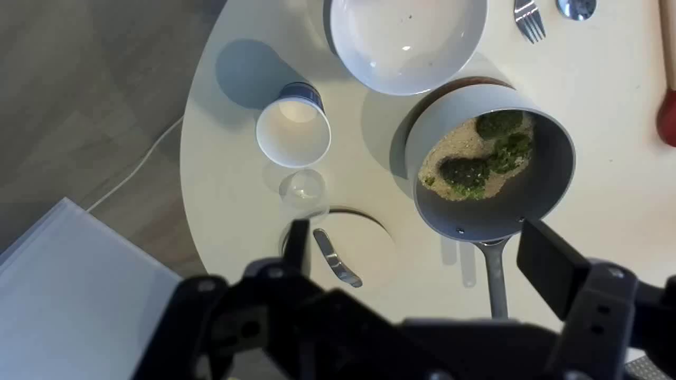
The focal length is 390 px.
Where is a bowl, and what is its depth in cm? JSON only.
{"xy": [404, 40], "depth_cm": 49.5}
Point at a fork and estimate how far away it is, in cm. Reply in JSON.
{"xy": [529, 30], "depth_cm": 49.7}
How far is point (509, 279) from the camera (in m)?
0.762
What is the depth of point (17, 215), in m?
1.505
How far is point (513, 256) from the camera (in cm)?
72.6
